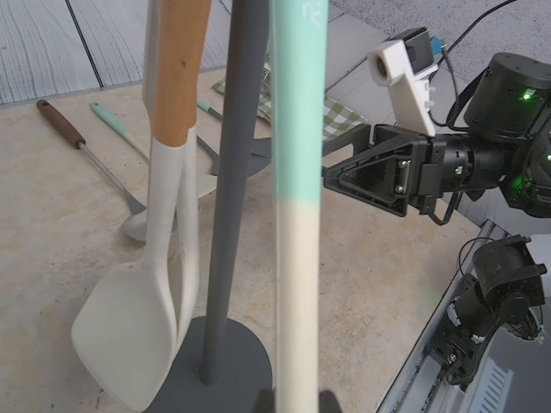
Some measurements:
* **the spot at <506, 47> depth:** 634 millimeters
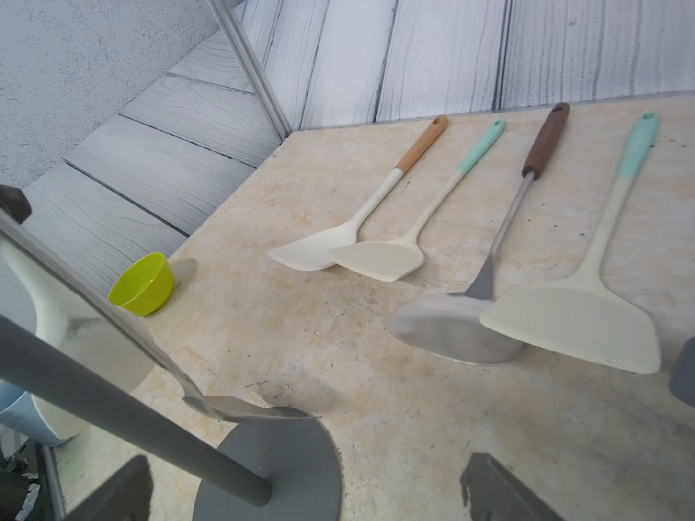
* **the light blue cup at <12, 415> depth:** 323 millimeters
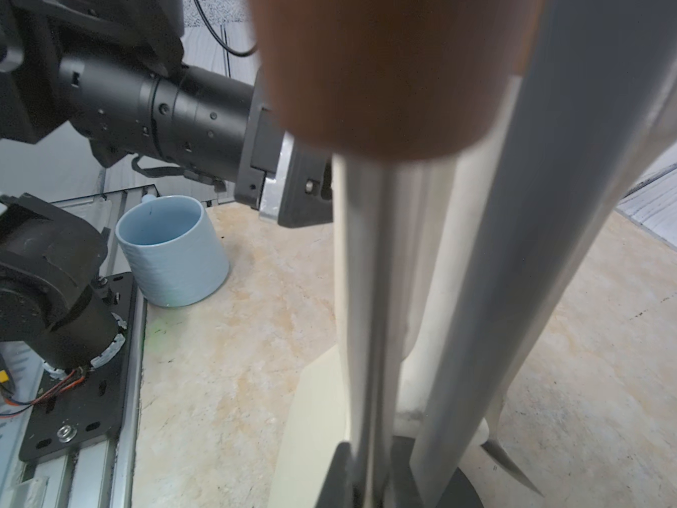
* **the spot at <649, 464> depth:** 262 millimeters
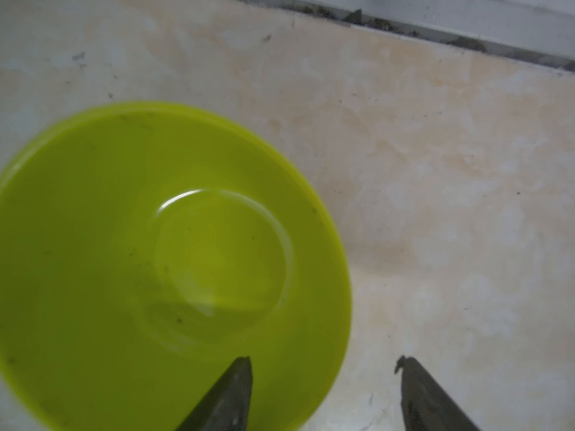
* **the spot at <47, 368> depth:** 95 millimeters
